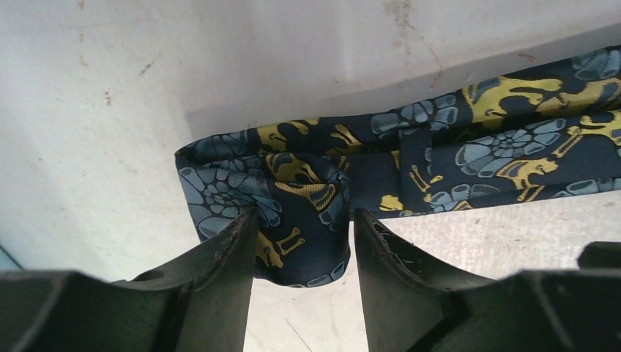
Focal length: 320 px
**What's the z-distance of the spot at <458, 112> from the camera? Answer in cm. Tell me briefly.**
In camera coordinates, the spot at <458, 112> has a depth of 13.3 cm.

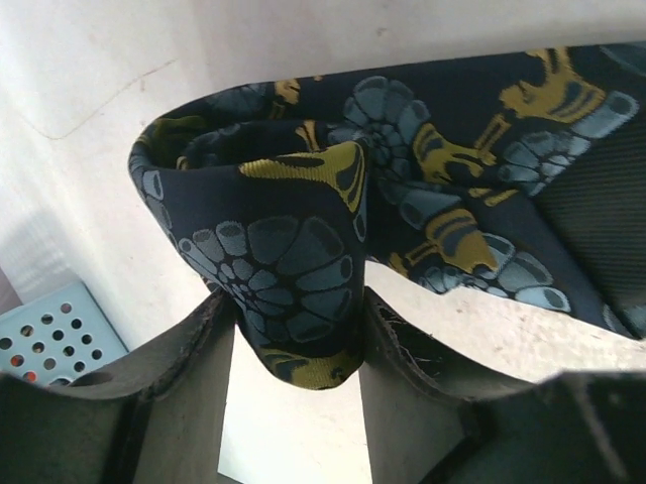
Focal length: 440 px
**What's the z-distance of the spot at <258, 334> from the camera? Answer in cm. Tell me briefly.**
In camera coordinates, the spot at <258, 334> has a depth of 11.3 cm.

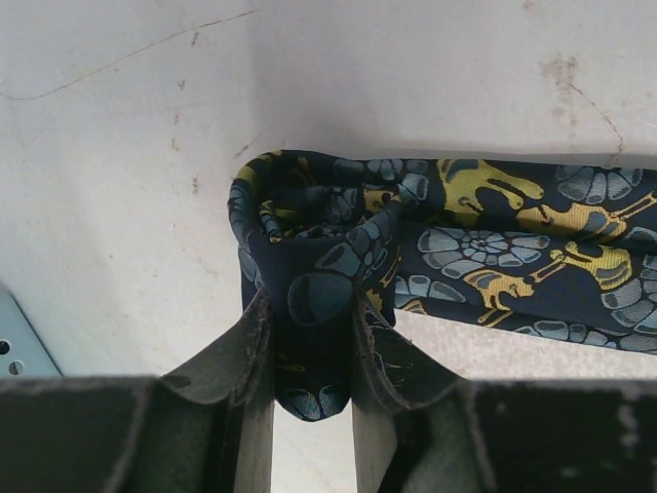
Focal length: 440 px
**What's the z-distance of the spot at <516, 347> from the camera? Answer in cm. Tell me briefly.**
In camera coordinates, the spot at <516, 347> has a depth of 18.6 cm.

